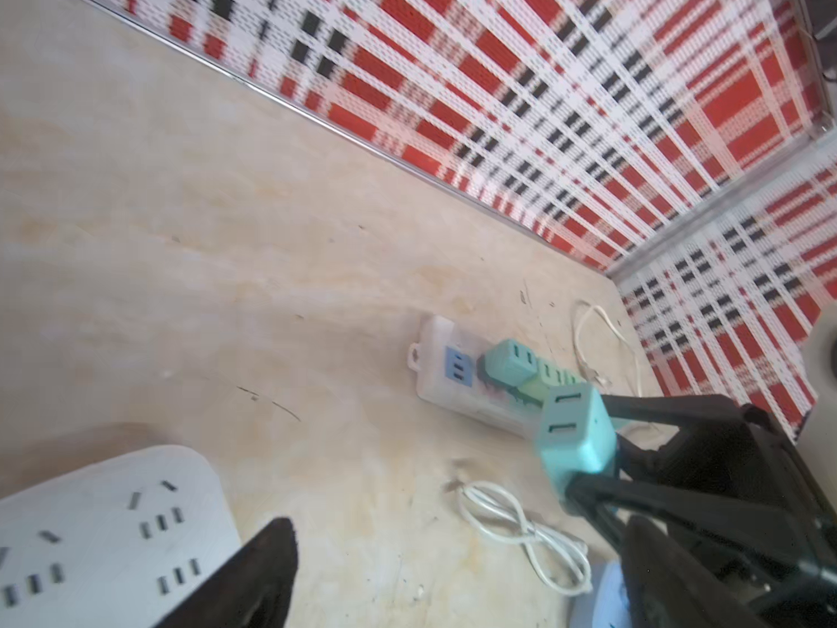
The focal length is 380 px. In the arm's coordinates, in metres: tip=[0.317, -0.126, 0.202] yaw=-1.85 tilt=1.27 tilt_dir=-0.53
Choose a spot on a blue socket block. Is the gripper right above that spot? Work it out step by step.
Blue socket block: at (576, 433)
Where the gripper would land: (244, 617)
Error right in the picture ~ 0.067 m
Error up in the picture ~ 0.048 m
Picture right, in the arm's axes = (cos(yaw), sin(yaw)) = (cos(-1.85), sin(-1.85)) = (-0.276, -0.961)
Picture up, in the arm's axes = (-sin(yaw), cos(yaw)) = (0.961, -0.276)
Move = error right * picture right + error up * picture up = 0.067 * (-0.276, -0.961) + 0.048 * (0.961, -0.276) = (0.028, -0.078) m
New position = tip + move = (0.317, -0.126) + (0.028, -0.078) = (0.345, -0.204) m
Distance to move = sqrt(0.028**2 + (-0.078)**2) = 0.083 m
Lined up (within 0.02 m)? 0.083 >= 0.02, so no
